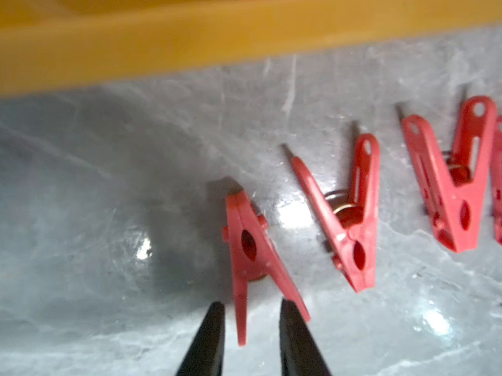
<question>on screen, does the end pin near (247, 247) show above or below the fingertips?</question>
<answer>above</answer>
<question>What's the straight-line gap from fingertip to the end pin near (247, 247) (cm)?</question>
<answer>2.1</answer>
